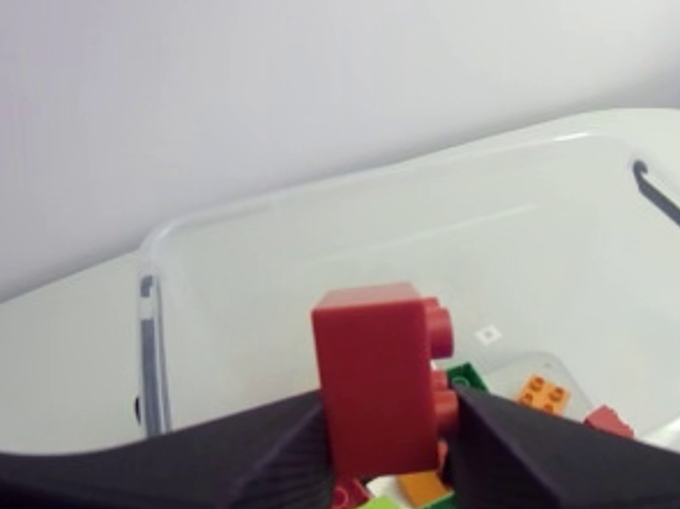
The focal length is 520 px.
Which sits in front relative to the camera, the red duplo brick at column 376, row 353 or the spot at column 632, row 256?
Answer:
The red duplo brick at column 376, row 353.
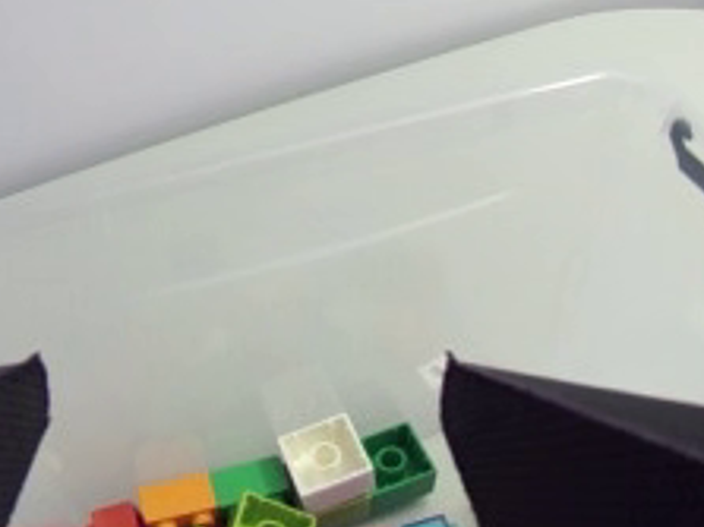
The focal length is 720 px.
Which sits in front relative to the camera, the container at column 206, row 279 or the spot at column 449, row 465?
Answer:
The container at column 206, row 279.
